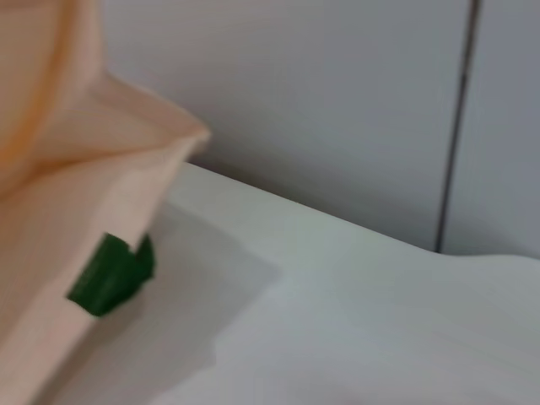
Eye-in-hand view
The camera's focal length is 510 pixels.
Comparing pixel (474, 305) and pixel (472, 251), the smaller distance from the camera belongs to pixel (474, 305).
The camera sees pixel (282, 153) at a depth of 40.4 cm.
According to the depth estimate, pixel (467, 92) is 27.9 cm from the camera.
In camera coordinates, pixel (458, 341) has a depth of 28.1 cm.
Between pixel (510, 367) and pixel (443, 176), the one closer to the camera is pixel (510, 367).
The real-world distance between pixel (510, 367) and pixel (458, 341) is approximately 2.7 cm.
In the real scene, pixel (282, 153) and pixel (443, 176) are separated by 13.1 cm, point to point.
